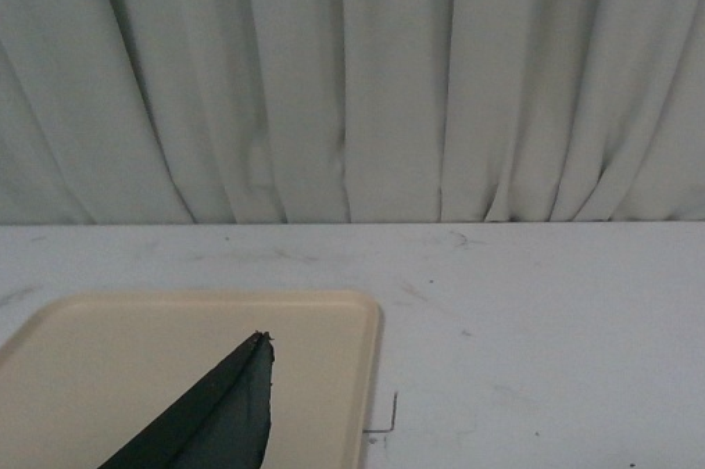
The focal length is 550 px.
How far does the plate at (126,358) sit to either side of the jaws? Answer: left 26 centimeters
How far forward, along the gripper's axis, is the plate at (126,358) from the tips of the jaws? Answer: 25 centimeters
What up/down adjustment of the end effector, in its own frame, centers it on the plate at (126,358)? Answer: down 26 centimeters
